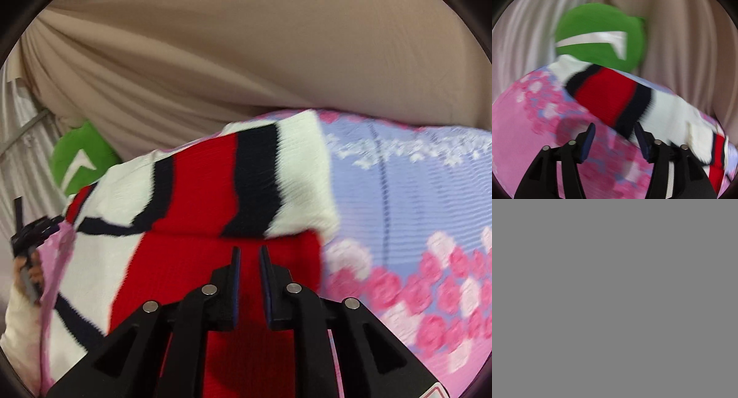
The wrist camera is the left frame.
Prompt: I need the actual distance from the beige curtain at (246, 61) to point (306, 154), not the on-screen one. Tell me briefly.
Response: The direct distance between the beige curtain at (246, 61) and point (306, 154) works out to 0.174 m.

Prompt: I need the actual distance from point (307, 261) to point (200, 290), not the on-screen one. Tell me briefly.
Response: The direct distance between point (307, 261) and point (200, 290) works out to 0.107 m.

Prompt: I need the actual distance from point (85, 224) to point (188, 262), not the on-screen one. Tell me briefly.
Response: The direct distance between point (85, 224) and point (188, 262) works out to 0.294 m.

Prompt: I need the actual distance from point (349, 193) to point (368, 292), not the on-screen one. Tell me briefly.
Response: The direct distance between point (349, 193) and point (368, 292) works out to 0.106 m.

